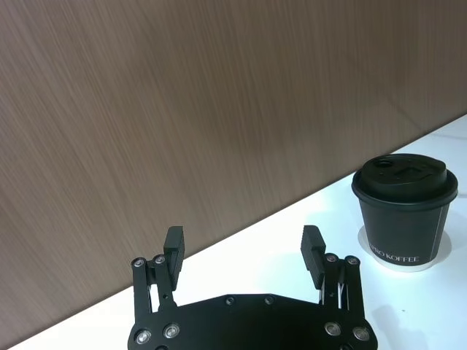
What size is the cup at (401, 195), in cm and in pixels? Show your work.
True span ≈ 11.3 cm
Endpoints: (380, 258), (415, 154)
Span in pixels = √((415 - 380)² + (258 - 154)²) = 110 px
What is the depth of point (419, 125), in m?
0.555
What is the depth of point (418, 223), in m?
0.259
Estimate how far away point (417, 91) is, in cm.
52.4
